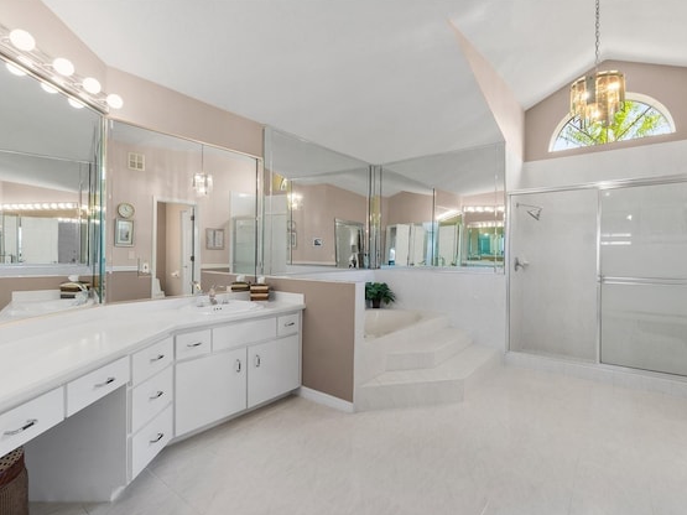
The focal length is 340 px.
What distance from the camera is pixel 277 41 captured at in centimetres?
235

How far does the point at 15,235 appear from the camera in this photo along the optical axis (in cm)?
163

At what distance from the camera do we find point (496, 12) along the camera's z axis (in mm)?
2593

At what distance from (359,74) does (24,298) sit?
261 cm

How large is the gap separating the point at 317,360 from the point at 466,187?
2.66 m

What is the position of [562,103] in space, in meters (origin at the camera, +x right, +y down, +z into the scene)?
(2.73, -1.92, 4.19)

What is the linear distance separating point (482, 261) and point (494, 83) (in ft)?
6.15

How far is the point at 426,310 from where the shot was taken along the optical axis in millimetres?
4273

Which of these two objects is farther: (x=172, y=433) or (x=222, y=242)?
(x=222, y=242)

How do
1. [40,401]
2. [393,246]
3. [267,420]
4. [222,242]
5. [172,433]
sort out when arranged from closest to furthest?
[40,401]
[172,433]
[267,420]
[222,242]
[393,246]

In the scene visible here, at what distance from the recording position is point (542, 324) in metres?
4.13

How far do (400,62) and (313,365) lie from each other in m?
2.50

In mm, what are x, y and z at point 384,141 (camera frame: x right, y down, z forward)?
(476, -1334, 3951)

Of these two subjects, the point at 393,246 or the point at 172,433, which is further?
the point at 393,246

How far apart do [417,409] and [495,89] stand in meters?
3.17

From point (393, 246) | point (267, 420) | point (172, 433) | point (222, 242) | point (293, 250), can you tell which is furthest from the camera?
point (393, 246)

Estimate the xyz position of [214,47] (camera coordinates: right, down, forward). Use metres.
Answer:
(-0.85, -1.39, 2.32)

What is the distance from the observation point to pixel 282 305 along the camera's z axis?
112 inches

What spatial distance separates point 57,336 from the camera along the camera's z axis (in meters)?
1.78

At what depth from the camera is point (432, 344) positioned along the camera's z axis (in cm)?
332

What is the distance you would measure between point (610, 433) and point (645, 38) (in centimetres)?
367

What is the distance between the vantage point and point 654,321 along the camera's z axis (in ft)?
11.0

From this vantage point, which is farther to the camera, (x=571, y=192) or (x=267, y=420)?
(x=571, y=192)
